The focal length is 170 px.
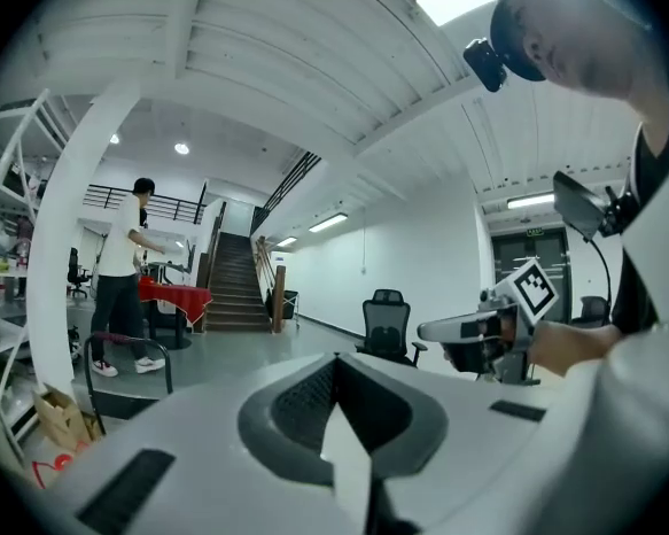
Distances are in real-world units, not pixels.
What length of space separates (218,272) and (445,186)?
4891mm

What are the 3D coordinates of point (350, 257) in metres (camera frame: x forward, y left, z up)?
(3.491, -0.326, 0.199)

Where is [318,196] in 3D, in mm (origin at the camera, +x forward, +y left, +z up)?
(2729, 268, 1166)

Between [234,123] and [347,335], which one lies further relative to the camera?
[234,123]

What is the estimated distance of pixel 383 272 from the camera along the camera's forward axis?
277.3 centimetres

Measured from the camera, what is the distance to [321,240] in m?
4.383

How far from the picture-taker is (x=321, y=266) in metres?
4.251

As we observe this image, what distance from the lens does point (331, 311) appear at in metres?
3.755

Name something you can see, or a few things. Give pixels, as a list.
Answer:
- stairs (233,282)

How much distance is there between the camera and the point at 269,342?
240.1 centimetres

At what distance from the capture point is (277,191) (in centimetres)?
474.5

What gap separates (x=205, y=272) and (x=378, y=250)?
2.880 metres

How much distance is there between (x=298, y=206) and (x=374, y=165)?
5.255 feet

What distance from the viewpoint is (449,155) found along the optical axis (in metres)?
1.664

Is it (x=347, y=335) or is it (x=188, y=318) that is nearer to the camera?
(x=188, y=318)

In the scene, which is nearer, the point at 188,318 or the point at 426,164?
the point at 188,318

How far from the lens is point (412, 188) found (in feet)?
8.064

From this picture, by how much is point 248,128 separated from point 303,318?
225.63 inches
